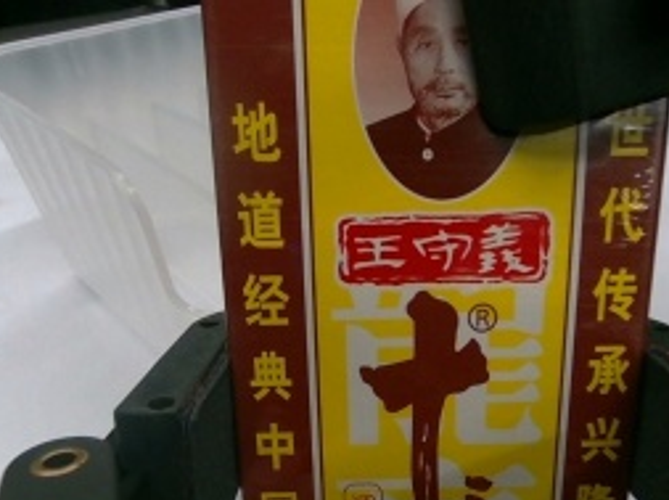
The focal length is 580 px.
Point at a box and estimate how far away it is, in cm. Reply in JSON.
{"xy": [437, 244], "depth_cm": 7.1}
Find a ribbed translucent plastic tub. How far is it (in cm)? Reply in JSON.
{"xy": [91, 91], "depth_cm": 23.3}
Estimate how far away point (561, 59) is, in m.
0.064
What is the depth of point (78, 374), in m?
0.218
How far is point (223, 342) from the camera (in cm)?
8.1
